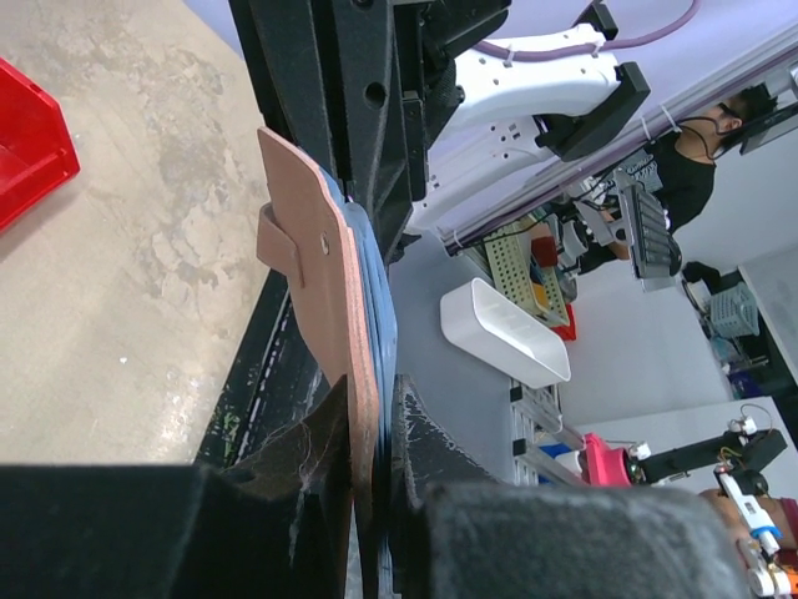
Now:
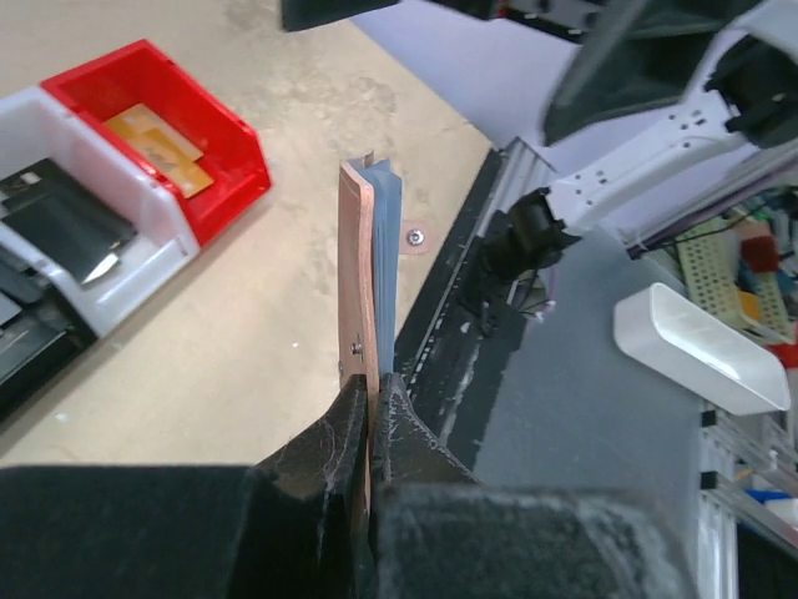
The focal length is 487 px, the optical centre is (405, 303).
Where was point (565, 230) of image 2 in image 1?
[405, 230]
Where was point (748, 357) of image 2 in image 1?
[541, 338]
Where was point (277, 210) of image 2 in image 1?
[86, 198]
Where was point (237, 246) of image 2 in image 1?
[34, 242]
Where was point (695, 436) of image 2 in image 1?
[507, 410]
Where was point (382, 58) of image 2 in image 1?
[203, 31]
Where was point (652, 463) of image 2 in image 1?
[477, 439]
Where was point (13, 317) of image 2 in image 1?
out of view
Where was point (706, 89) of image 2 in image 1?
hidden
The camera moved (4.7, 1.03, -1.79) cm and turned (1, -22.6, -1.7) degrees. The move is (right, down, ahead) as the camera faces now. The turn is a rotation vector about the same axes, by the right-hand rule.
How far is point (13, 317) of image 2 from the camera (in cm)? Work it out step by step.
Same point in image 1: out of view, so can't triangulate
Depth ≈ 39.5 cm
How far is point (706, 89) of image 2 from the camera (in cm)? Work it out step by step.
Same point in image 1: hidden, so can't triangulate
Depth ≈ 45.6 cm
